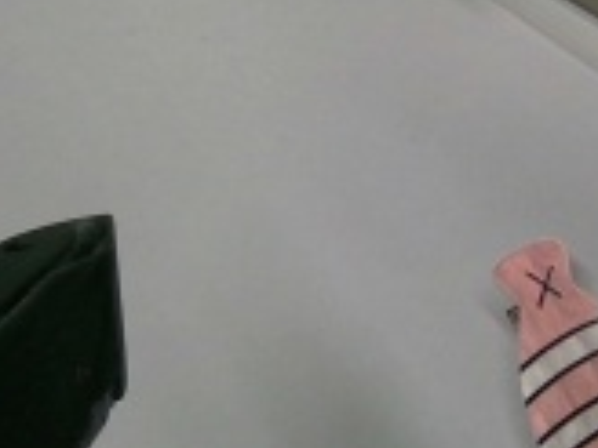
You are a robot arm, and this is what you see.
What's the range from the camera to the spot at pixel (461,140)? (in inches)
7.0 inches

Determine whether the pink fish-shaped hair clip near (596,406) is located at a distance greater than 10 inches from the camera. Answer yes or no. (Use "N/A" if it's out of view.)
No

